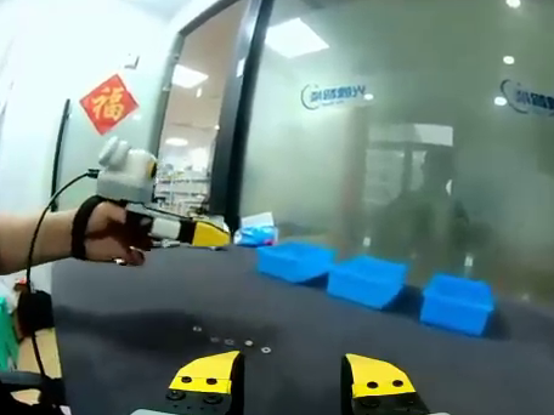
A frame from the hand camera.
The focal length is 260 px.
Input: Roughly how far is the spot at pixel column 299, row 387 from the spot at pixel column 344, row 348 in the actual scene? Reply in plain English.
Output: In the real scene, the spot at pixel column 299, row 387 and the spot at pixel column 344, row 348 are separated by 9.3cm, point to point.
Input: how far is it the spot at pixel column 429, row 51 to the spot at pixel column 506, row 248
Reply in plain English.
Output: Measured point to point, the spot at pixel column 429, row 51 and the spot at pixel column 506, row 248 are 57.8cm apart.
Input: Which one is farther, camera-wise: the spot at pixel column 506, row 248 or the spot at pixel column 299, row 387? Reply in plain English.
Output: From the camera's viewpoint, the farther of the spot at pixel column 506, row 248 and the spot at pixel column 299, row 387 is the spot at pixel column 506, row 248.
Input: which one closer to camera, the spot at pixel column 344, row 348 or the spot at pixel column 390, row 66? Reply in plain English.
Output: Looking at the spot at pixel column 344, row 348 and the spot at pixel column 390, row 66, what sits nearer the lens is the spot at pixel column 344, row 348.
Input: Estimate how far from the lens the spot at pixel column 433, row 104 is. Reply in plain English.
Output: The photo places the spot at pixel column 433, row 104 at a depth of 56.1cm.
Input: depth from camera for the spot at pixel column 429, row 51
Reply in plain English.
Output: The spot at pixel column 429, row 51 appears at a camera distance of 55.3cm.
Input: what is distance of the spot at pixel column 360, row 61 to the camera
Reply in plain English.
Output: The spot at pixel column 360, row 61 has a depth from the camera of 70.5cm.
